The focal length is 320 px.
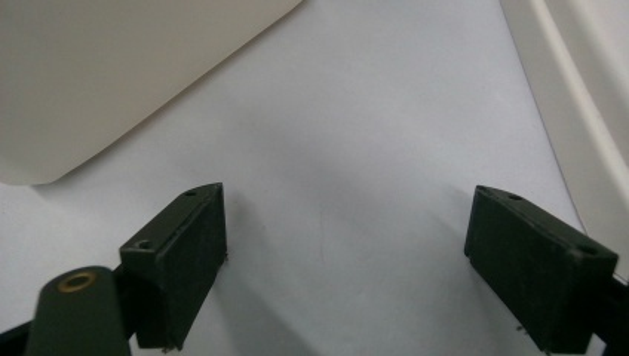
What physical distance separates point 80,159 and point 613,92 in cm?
18.2

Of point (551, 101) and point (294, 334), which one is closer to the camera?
point (294, 334)

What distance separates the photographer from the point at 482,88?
0.14 meters

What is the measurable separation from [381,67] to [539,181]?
0.08 m

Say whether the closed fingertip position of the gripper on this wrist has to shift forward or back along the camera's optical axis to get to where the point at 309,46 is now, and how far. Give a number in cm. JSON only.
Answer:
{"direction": "forward", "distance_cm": 3.7}

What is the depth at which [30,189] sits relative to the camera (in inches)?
4.53

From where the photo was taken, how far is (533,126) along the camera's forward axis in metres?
0.13

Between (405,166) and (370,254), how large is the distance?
3.7 cm

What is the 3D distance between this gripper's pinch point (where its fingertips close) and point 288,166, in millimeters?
24

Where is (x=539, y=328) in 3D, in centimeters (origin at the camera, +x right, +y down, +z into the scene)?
(4.8, 3.2, 6.7)

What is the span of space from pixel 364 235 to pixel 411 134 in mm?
47

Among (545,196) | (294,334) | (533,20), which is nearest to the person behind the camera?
(294,334)

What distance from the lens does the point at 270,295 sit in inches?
3.93

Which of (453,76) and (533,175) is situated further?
(453,76)

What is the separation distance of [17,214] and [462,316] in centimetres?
15.2

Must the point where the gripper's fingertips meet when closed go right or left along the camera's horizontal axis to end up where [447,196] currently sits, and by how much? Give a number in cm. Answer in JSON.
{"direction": "right", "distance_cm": 3.9}

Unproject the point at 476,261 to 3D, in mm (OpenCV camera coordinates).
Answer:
(47, 24, 92)

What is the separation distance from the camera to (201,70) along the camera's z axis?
130mm

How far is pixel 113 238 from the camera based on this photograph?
107 mm

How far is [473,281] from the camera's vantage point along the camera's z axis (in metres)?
0.10

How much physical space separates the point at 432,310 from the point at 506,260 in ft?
0.10

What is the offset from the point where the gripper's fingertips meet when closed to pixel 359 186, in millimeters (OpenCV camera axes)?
(8, -6, 5)

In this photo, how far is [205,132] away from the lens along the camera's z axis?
0.417 feet

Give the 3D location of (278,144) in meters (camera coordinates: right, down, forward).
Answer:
(-0.014, -0.013, 0.125)

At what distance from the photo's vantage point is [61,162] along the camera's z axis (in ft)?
0.35

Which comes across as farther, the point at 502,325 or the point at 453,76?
the point at 453,76

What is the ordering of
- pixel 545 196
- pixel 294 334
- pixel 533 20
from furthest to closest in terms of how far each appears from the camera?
1. pixel 533 20
2. pixel 545 196
3. pixel 294 334
